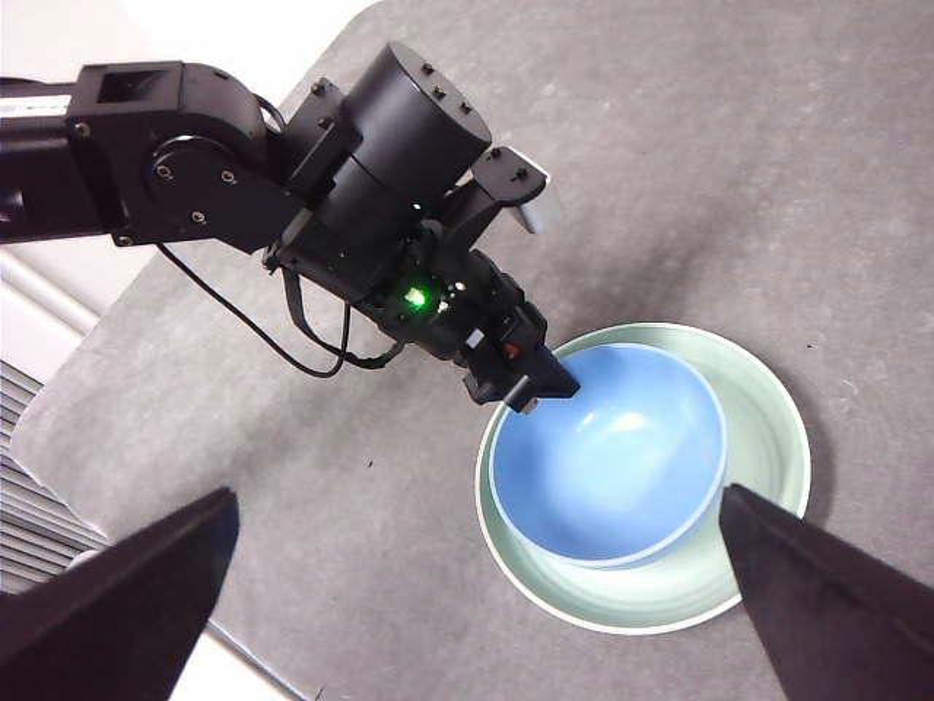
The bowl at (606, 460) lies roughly 30.1 cm from the fingertips.
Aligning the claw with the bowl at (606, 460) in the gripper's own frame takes 7.9 cm right and 14.2 cm down.
